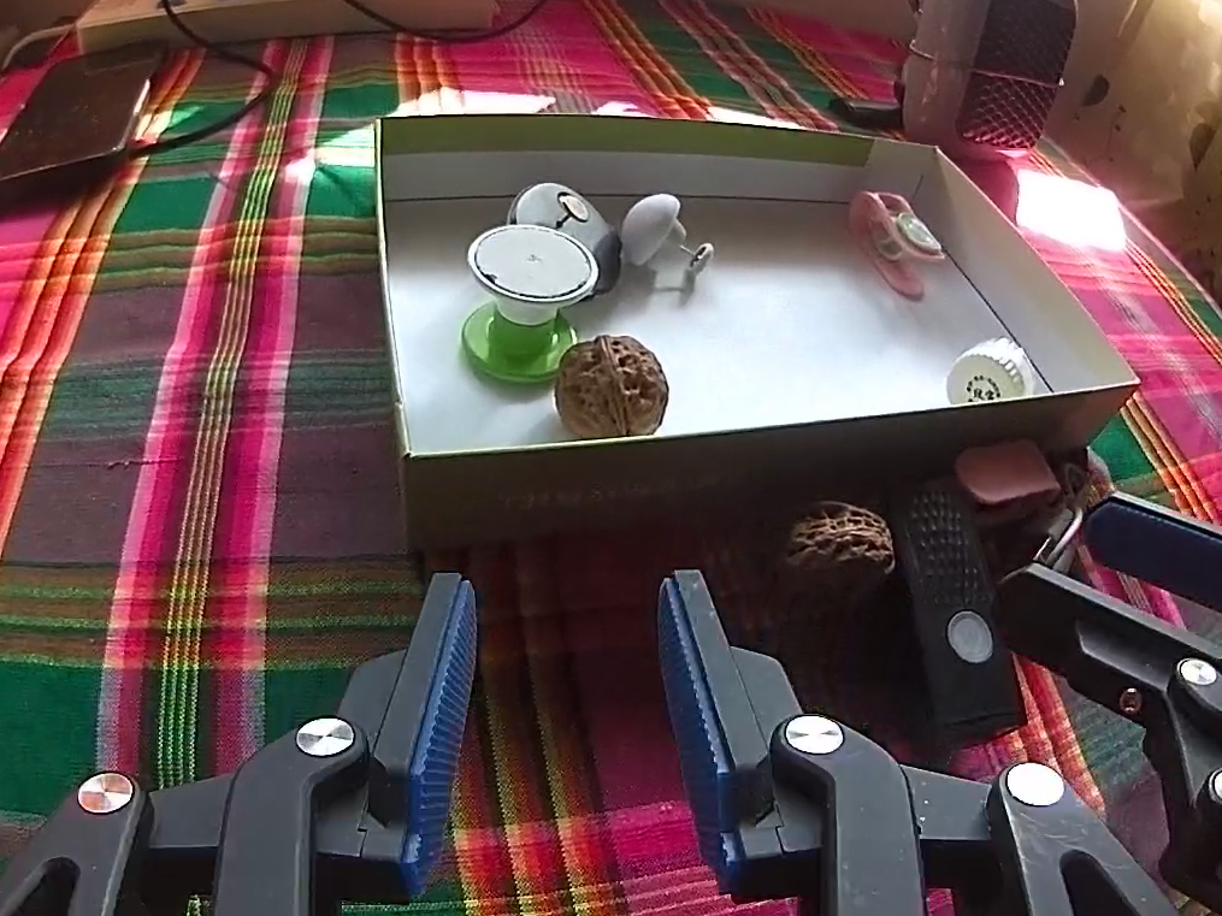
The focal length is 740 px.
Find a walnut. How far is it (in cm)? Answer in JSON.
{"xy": [612, 388], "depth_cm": 17.8}
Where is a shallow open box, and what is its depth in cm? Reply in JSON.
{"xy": [431, 484], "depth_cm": 14.8}
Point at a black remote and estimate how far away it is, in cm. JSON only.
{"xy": [955, 610], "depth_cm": 14.9}
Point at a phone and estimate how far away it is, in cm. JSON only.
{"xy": [70, 123], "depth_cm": 26.3}
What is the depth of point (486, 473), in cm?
14.9
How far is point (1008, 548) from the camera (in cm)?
19.0
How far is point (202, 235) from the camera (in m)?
0.235
